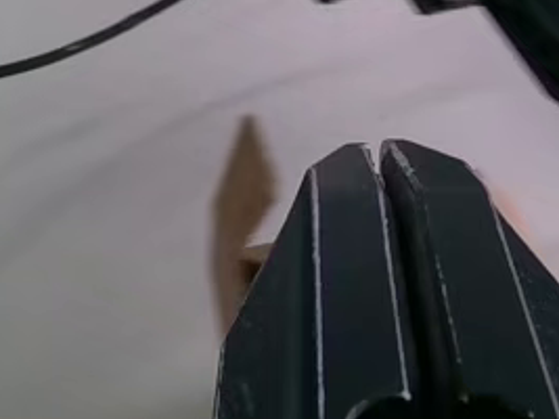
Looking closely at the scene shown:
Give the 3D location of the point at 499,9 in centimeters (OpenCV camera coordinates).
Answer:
(5.9, -5.4, 21.4)

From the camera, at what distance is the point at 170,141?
1.030ft

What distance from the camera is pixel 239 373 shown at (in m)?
0.07

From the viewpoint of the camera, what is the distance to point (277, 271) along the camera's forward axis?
0.07 metres

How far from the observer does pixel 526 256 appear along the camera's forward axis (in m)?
0.07

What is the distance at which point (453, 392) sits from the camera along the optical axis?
0.203 feet

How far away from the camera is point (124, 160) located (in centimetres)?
31.3

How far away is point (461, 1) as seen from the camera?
23.0 centimetres

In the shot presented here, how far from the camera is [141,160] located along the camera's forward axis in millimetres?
311

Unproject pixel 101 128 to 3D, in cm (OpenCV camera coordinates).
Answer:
(-7.0, -3.2, 32.3)

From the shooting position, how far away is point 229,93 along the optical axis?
0.32 metres
